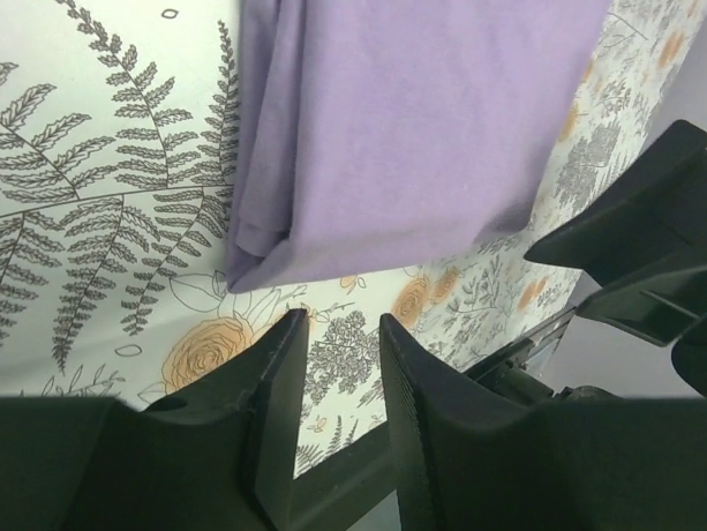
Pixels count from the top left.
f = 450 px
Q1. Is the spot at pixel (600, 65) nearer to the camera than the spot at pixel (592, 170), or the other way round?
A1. The spot at pixel (600, 65)

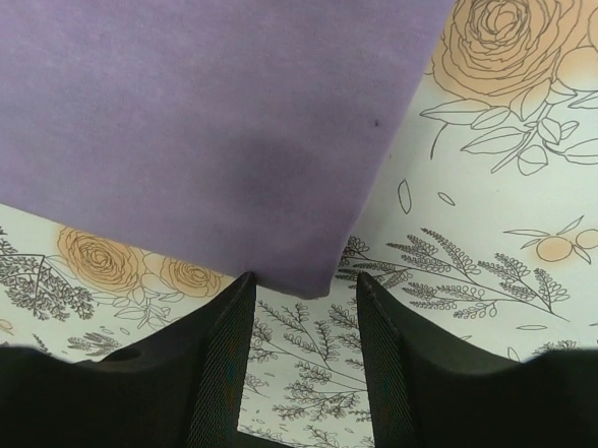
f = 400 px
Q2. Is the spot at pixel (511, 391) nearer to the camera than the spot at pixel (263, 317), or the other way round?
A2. The spot at pixel (511, 391)

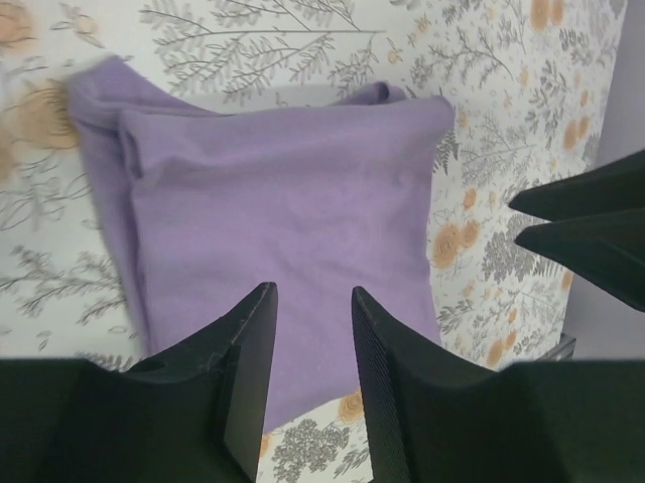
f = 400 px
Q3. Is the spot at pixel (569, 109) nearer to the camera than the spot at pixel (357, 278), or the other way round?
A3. The spot at pixel (357, 278)

